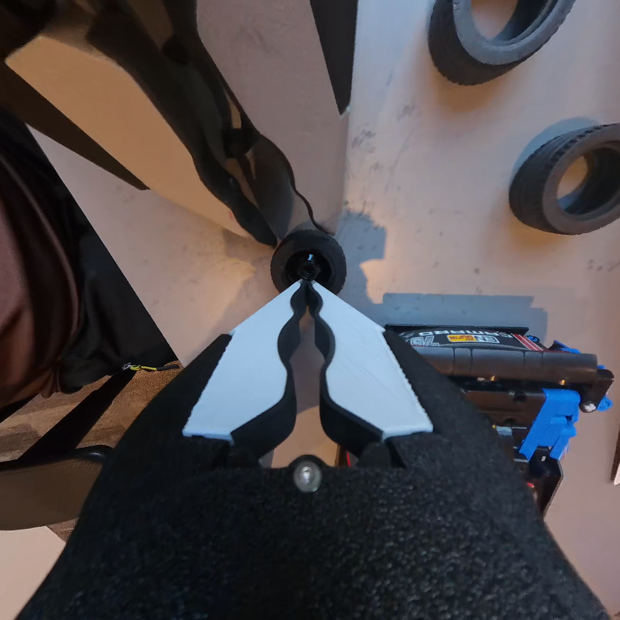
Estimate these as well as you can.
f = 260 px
<question>The spot at pixel 290,313 vs the spot at pixel 552,250, which is nearer the lens?</question>
<answer>The spot at pixel 290,313.</answer>
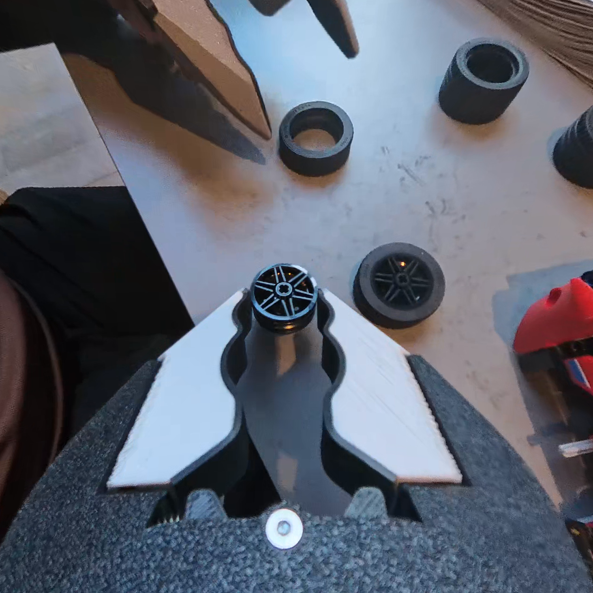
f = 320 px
<question>The spot at pixel 91,396 vs the spot at pixel 83,263, which is nearer the lens?</question>
<answer>The spot at pixel 91,396.</answer>
